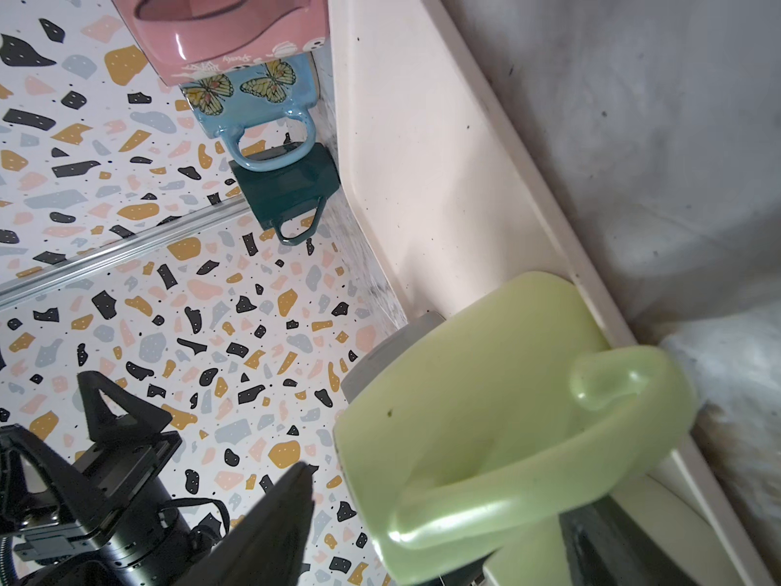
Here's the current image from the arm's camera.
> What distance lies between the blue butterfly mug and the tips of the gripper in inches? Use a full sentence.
The blue butterfly mug lies roughly 13.4 inches from the fingertips.
